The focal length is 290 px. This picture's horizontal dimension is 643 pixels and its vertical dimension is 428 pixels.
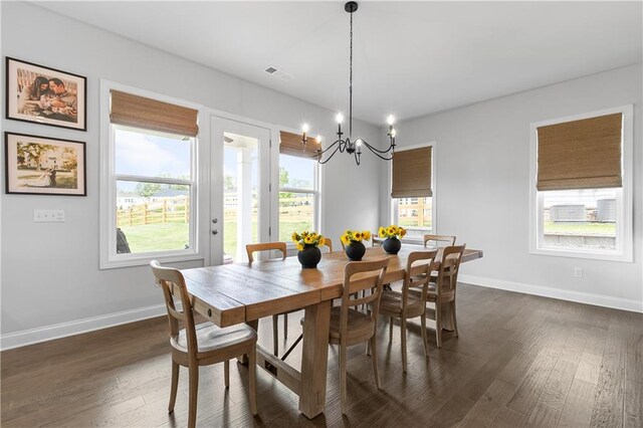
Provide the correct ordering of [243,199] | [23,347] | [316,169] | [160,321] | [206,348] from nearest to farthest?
[206,348] < [23,347] < [160,321] < [243,199] < [316,169]

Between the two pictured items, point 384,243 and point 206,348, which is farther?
point 384,243

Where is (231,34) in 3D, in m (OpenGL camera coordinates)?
(-0.91, 1.82, -2.97)

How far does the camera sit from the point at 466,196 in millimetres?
4945

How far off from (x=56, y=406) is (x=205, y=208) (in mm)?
2226

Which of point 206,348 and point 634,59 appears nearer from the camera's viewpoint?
point 206,348

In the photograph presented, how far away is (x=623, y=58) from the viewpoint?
11.2 feet

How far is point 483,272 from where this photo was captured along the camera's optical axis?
476cm

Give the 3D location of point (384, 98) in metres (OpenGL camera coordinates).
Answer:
(1.00, 1.84, -4.66)

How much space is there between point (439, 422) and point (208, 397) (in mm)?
1417

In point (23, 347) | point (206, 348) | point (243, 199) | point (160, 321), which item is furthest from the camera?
point (243, 199)

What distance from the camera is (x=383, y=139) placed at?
6.13 metres

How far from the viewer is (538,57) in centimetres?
339

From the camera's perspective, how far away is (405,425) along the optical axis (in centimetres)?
165

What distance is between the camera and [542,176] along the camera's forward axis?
418 cm

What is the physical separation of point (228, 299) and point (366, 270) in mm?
802

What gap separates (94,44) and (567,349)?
5264mm

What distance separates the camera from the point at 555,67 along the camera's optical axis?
11.9 feet

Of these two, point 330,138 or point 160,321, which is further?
point 330,138

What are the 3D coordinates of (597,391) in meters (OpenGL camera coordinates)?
(1.86, -1.19, -1.97)

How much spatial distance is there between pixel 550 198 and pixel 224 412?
189 inches

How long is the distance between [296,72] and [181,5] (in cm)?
152

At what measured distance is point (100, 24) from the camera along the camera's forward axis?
284cm
